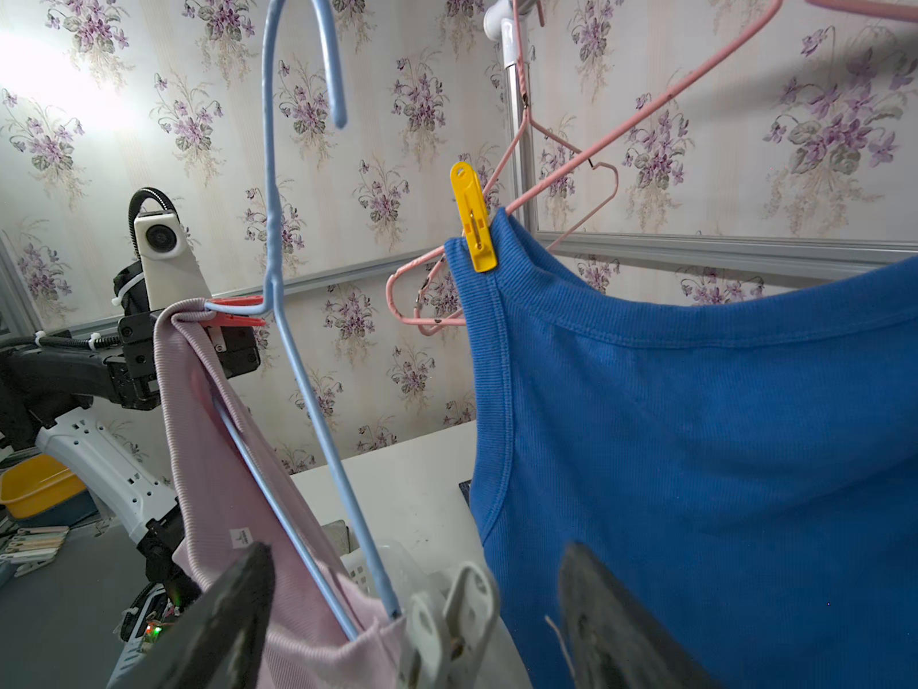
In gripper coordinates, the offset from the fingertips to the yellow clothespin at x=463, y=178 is 3 centimeters right, 7 centimeters up and 16 centimeters forward.
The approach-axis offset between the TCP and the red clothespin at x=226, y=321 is 20 centimeters.
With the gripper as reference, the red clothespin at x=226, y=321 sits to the left.
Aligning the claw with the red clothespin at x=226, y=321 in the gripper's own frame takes 14 centimeters left and 3 centimeters down.
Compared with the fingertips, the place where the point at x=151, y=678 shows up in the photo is lower.
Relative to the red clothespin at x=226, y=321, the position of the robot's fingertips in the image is lower.
